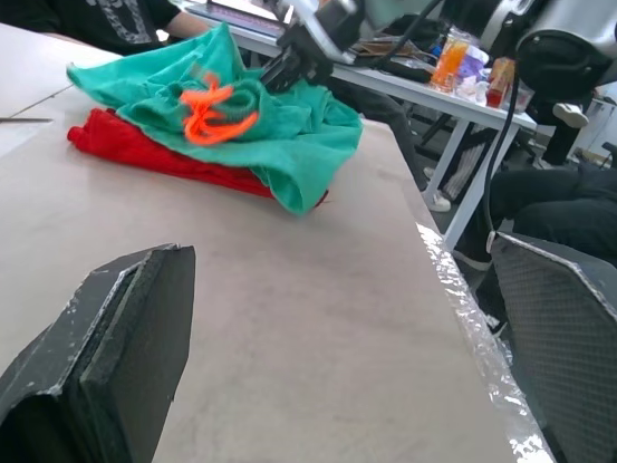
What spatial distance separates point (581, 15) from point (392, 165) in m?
0.248

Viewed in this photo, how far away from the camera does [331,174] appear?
0.369m

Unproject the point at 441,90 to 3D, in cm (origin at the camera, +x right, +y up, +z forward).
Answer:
(36.9, 39.1, 123.1)

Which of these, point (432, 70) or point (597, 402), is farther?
point (432, 70)

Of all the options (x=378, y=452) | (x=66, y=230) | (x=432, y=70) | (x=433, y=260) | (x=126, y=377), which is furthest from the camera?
(x=432, y=70)

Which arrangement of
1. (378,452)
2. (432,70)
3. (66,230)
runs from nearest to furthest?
(378,452)
(66,230)
(432,70)

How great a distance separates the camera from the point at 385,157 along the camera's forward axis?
544mm

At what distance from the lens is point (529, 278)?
0.280 ft

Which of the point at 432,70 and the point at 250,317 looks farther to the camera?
the point at 432,70

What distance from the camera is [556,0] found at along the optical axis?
0.316 m

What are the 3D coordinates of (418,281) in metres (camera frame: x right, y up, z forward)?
(0.080, -0.036, 0.323)

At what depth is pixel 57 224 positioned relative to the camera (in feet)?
0.875

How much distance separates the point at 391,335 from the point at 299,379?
7.2cm

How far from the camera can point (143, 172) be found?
35.1 centimetres

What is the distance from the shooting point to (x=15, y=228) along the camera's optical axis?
0.831 feet

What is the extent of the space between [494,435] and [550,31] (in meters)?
0.275

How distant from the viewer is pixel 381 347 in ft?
0.822

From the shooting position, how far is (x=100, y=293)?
2.64 inches

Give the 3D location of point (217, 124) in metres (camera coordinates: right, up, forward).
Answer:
(-0.078, 0.091, 0.375)

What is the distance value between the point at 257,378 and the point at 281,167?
0.609ft

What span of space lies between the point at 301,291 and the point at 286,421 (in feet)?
0.310

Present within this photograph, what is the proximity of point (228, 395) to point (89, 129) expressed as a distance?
255 mm

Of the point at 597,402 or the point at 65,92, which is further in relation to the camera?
the point at 65,92
